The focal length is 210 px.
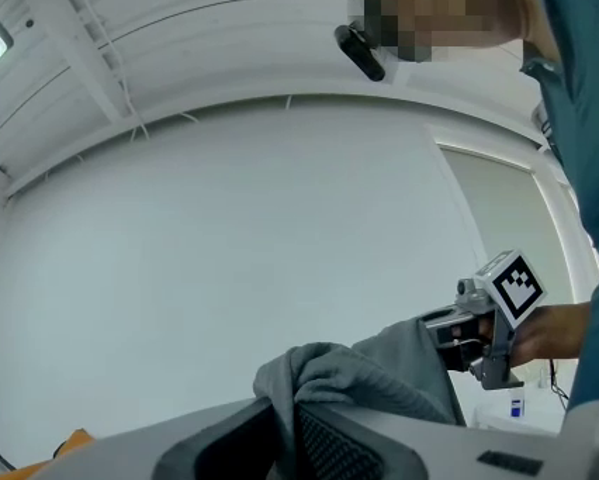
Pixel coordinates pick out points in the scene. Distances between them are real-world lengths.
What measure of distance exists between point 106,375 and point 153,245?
71.5 cm

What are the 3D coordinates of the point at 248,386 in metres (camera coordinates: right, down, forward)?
(-0.198, 0.577, 0.693)

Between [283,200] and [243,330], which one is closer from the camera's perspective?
[243,330]

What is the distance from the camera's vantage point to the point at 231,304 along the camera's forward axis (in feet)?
2.751

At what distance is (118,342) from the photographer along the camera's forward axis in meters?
0.722

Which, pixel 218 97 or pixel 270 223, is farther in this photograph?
pixel 218 97

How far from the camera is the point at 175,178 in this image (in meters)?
1.143

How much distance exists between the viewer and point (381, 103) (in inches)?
58.80

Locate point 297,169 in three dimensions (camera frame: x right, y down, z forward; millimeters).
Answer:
(-8, -381, 1156)

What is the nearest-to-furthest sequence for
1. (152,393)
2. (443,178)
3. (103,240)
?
(152,393) → (103,240) → (443,178)

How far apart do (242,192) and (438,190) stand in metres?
1.080

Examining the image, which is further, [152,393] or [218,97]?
[218,97]

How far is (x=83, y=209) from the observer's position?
106.9cm

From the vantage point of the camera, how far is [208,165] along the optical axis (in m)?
1.178

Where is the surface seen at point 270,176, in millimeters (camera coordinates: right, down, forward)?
(-148, -341, 1133)

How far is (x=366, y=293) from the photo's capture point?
0.875 m

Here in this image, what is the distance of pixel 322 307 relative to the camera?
2.774ft

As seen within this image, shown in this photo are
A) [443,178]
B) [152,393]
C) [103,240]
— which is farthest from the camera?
[443,178]

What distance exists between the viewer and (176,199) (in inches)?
42.40

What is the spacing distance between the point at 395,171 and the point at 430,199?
0.808ft

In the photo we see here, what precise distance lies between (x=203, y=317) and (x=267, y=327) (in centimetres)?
29.1

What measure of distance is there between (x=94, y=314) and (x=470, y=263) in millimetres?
1982

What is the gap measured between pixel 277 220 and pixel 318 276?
333 millimetres
